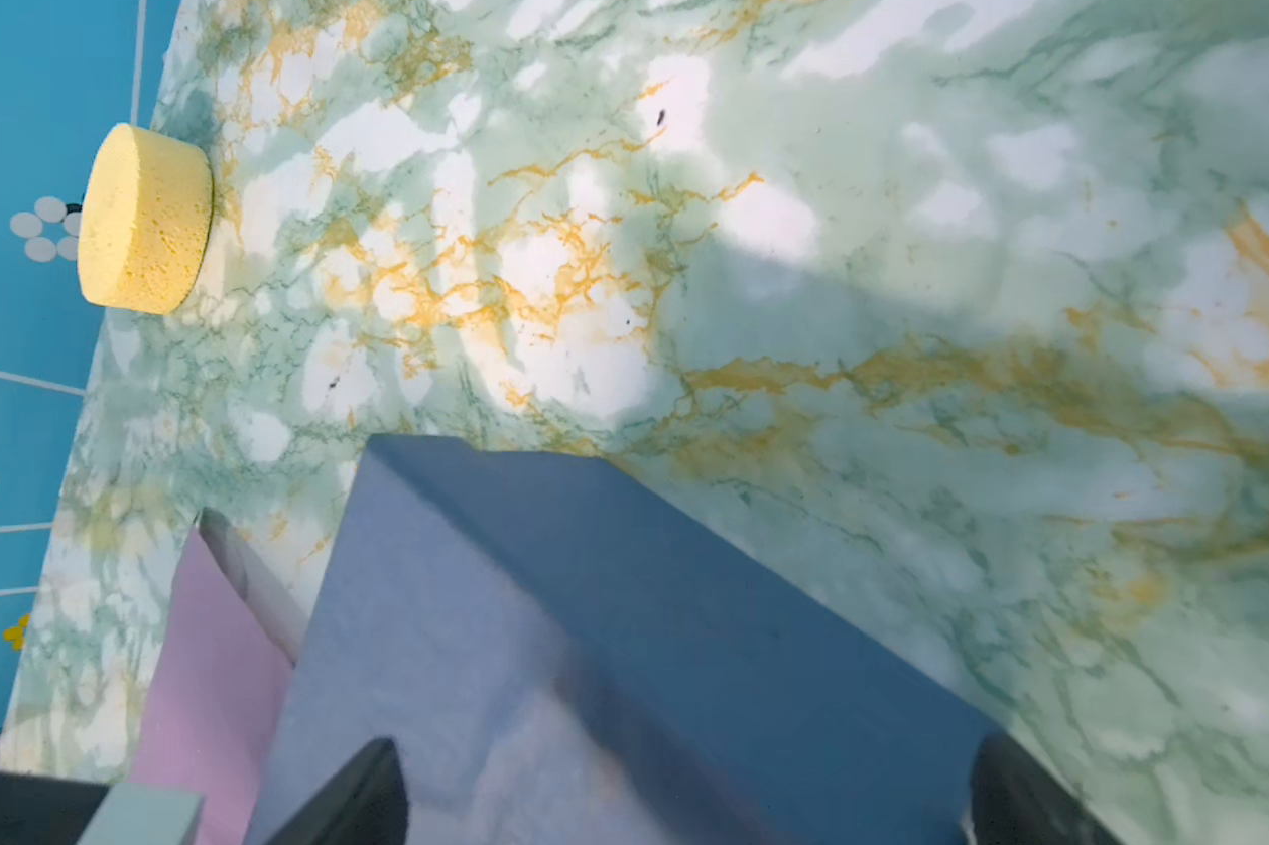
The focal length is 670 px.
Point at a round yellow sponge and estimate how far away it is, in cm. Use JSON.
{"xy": [144, 219], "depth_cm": 36.6}
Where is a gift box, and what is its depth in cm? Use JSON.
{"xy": [605, 689], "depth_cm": 10.3}
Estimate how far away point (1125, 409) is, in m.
0.133
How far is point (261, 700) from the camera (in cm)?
30.5
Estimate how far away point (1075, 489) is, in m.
0.136
